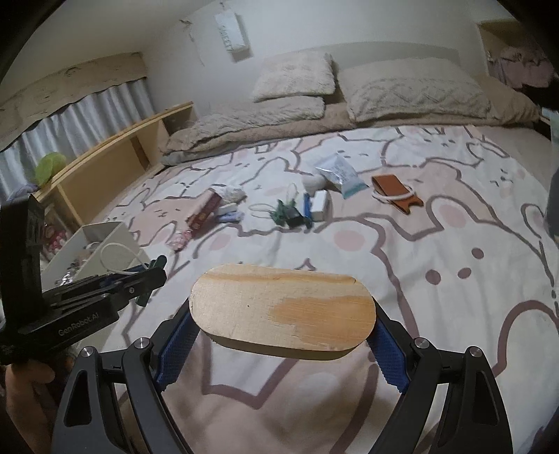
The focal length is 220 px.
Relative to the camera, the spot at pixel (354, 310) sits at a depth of 8.9 cm.
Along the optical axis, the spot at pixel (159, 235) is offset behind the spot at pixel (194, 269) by 14.9 cm.
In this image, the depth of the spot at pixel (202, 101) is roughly 114.6 cm.
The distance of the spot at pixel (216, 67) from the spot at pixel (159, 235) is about 116.2 cm.
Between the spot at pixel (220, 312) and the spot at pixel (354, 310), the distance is 5.9 cm.
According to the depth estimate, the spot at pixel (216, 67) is 96.8 cm from the camera.
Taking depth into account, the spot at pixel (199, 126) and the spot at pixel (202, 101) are 49.4 cm apart.
